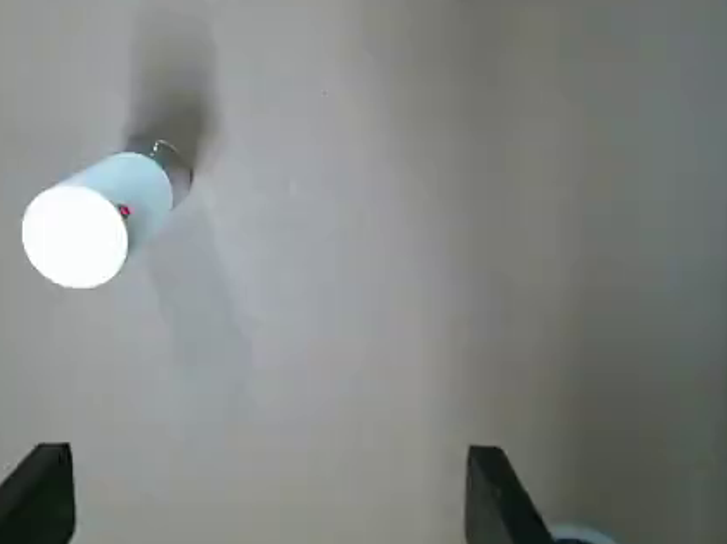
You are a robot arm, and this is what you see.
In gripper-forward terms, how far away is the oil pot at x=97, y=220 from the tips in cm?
21.0 centimeters
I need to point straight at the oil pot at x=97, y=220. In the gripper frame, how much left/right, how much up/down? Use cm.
left 11.0 centimeters, up 3.4 centimeters
